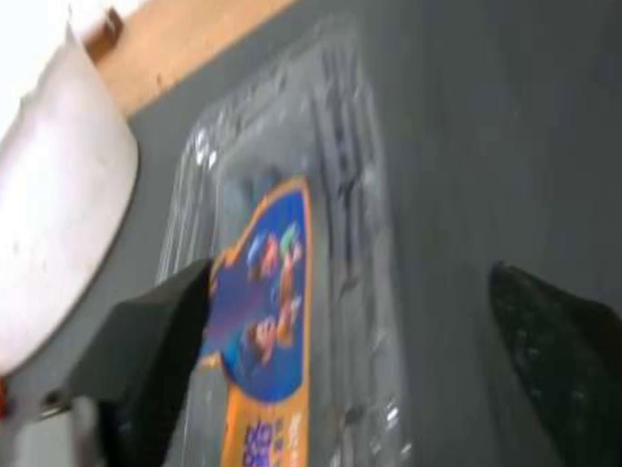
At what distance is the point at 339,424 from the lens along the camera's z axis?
0.17 m

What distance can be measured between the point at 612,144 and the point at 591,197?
0.065 ft

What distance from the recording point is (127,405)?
0.08 metres

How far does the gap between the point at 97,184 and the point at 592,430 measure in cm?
30.1

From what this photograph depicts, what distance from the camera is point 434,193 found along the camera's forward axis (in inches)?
7.98

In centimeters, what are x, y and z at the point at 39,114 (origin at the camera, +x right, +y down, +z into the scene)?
(-16.1, -5.3, 26.3)

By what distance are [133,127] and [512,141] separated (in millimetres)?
349

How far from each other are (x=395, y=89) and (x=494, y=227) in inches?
3.91

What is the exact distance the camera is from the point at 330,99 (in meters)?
0.28

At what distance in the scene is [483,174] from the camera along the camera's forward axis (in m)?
0.19

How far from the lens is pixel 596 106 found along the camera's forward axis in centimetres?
18.0

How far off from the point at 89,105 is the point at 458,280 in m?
0.26

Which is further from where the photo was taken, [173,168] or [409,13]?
[173,168]

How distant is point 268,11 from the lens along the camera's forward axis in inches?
15.46

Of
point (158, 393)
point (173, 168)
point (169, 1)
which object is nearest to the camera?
point (158, 393)

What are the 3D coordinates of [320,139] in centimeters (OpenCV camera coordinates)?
(0.5, -4.1, 26.4)

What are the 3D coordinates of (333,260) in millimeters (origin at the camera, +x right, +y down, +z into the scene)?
(11, 10, 213)

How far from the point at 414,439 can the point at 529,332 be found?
57 millimetres

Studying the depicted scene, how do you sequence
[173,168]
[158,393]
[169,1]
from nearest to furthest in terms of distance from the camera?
[158,393] < [173,168] < [169,1]

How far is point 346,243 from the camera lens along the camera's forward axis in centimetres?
21.4

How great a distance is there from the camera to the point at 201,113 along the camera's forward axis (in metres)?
0.36

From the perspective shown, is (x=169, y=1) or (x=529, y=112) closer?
(x=529, y=112)

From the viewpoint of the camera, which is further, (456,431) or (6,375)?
(6,375)
